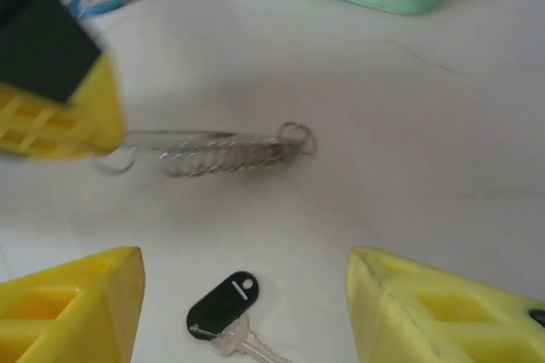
### Drag the blue stethoscope horizontally toward the nearest side edge of the frame. Which of its sides is at the back, left or right?
right

### If the camera's near clipping plane were pushed steadily outward, which of the black-tagged key at (223, 306) or the blue stethoscope would get clipped first?
the black-tagged key

### Turn this picture through a half turn: is the blue stethoscope then on the right or left of it?
right

### Applying a synthetic depth-of-field filter focused right near the lens, which would lose more detail, the black-tagged key at (223, 306) or the blue stethoscope?
the blue stethoscope

